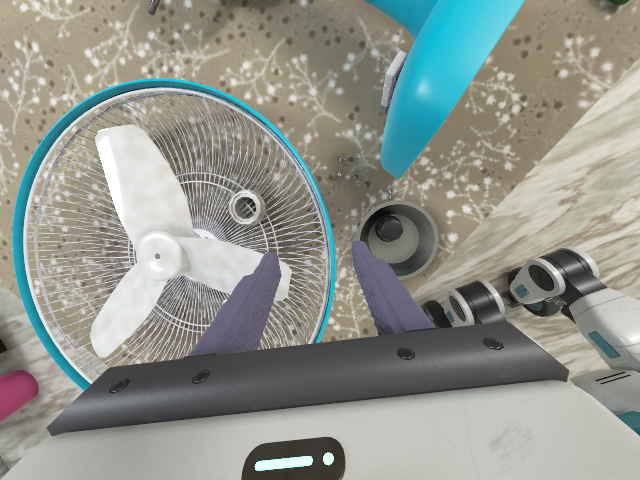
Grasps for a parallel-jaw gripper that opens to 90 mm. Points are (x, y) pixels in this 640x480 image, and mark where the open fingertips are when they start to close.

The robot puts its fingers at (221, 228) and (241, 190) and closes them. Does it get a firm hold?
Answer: No

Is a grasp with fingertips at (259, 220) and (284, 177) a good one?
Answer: No

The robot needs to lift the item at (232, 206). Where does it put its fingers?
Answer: [[251, 184], [253, 232]]

